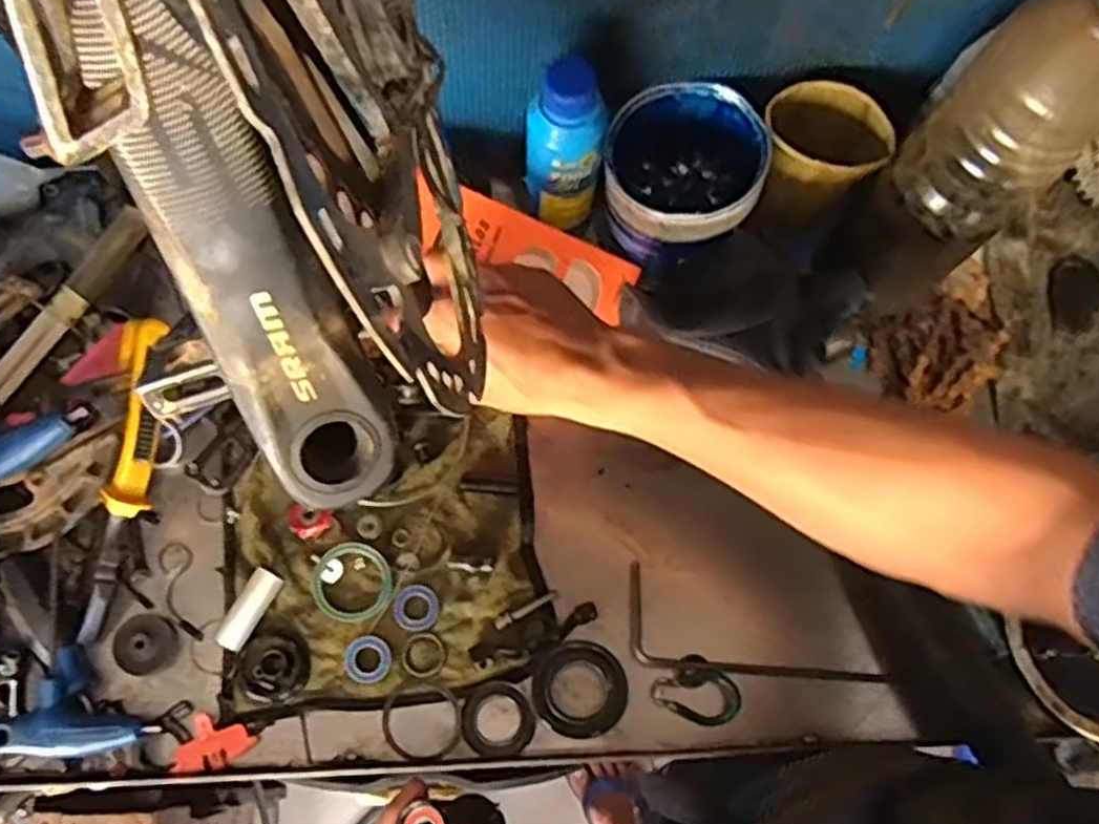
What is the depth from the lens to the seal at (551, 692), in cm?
54.1
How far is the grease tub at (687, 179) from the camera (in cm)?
56.0
